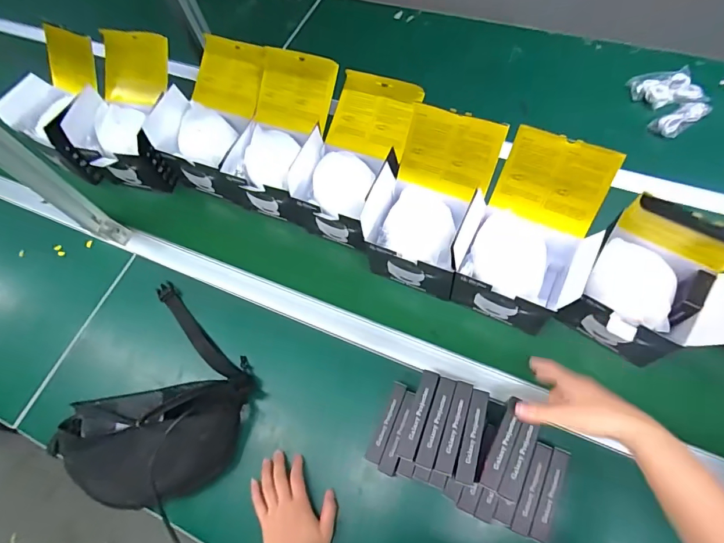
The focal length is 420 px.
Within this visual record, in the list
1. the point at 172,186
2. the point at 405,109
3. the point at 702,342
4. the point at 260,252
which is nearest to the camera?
the point at 702,342

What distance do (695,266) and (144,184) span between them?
92.0 cm

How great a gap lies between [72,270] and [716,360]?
121.9 cm

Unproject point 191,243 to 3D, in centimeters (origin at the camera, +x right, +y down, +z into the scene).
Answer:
(-37.0, -6.0, 90.7)

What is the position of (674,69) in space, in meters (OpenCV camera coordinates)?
(0.607, -0.393, 0.805)

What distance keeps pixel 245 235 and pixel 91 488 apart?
0.541 metres

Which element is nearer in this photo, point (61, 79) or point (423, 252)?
point (423, 252)

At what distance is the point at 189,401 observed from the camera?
2.095 ft

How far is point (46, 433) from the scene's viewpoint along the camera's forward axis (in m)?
0.704

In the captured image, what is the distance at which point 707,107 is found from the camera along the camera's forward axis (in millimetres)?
767

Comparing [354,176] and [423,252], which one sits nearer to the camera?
[423,252]

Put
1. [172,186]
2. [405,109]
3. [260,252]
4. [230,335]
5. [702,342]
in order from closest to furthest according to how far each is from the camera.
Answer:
1. [702,342]
2. [405,109]
3. [230,335]
4. [172,186]
5. [260,252]

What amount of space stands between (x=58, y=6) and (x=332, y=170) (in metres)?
1.070

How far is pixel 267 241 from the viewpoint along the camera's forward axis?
0.960 metres

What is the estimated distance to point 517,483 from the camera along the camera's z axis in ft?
1.753

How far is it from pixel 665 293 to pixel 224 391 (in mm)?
654

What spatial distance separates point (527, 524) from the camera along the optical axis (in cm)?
51.7

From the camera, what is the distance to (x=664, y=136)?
0.764 metres

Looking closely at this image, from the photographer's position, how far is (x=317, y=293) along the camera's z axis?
39.66 inches

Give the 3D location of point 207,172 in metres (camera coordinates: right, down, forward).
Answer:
(-0.283, -0.181, 0.763)

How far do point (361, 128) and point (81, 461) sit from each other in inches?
26.21

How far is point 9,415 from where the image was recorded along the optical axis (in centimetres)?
85.1

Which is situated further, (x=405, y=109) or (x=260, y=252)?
(x=260, y=252)
